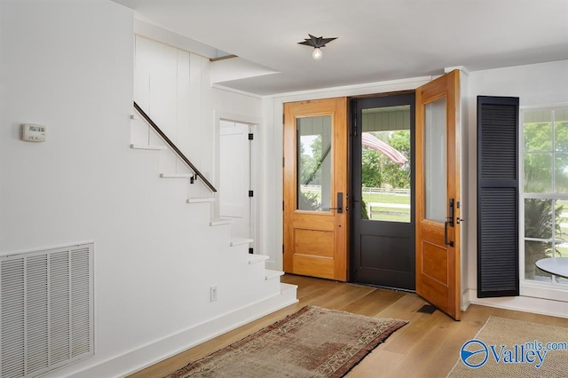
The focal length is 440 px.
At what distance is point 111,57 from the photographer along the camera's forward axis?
9.22 feet

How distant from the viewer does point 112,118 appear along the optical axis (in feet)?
9.21

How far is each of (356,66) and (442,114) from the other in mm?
955

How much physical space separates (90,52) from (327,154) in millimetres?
3311

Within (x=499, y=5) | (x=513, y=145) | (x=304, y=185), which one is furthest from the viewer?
(x=304, y=185)

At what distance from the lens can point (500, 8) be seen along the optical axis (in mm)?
2871

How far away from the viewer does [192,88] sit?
15.5ft

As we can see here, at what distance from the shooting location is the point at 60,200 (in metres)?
2.52

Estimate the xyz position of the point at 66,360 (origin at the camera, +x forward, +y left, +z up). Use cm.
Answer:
(254, 125, -98)

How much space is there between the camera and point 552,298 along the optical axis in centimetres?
415

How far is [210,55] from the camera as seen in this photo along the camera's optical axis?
4.86m

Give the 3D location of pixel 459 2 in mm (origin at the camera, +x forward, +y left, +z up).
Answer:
(2779, -1100, 1172)

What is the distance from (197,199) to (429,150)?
2468 mm

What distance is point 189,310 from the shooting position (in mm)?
3420

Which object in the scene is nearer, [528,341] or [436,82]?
[528,341]

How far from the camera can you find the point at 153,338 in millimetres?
3117

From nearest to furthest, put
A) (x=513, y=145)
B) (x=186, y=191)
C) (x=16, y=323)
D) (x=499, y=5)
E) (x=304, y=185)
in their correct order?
(x=16, y=323) → (x=499, y=5) → (x=186, y=191) → (x=513, y=145) → (x=304, y=185)

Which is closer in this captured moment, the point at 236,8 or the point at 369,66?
the point at 236,8

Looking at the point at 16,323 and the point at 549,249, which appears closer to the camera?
the point at 16,323

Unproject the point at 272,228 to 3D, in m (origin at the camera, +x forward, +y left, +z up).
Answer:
(5.84, 0.15, -0.52)

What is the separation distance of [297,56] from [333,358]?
2540mm

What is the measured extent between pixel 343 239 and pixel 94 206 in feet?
10.7

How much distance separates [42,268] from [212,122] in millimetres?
2884
